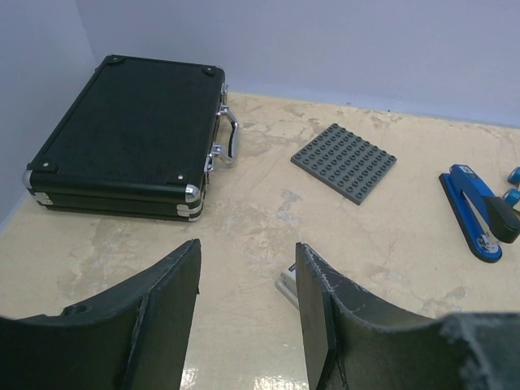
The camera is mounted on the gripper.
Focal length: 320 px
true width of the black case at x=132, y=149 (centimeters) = 24.1
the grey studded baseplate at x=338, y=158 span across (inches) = 4.9
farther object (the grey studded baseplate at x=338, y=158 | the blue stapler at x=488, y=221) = grey studded baseplate
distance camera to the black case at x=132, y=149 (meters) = 0.402
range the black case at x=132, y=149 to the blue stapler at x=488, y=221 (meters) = 0.468
